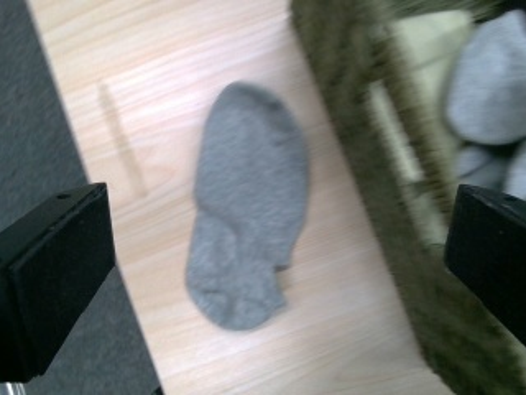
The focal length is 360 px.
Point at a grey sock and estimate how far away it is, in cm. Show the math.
Pixel: (252, 160)
Edges: (231, 329), (265, 91)
Apparent size = √((265 − 231)² + (329 − 91)²) = 240 px
True size ≈ 16.0 cm
Distance from the camera = focal length × true size / apparent size = 360 × 16.0 / 240 = 24.0 cm
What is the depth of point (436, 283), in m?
0.17
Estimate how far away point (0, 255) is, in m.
0.06
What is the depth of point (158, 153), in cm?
24.9
